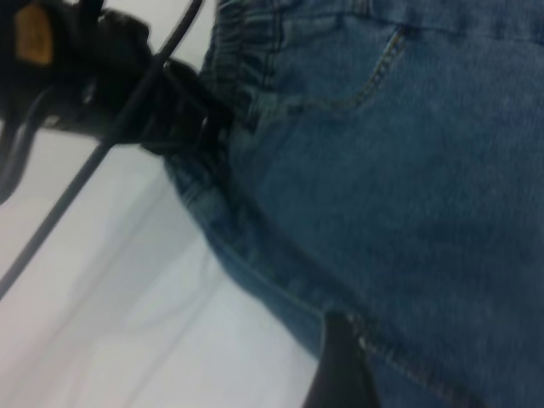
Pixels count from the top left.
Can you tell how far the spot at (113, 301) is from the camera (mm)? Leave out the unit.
368
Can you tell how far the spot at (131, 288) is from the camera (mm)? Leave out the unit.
366
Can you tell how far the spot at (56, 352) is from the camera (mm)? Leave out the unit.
379
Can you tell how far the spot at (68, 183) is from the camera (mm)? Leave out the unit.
443
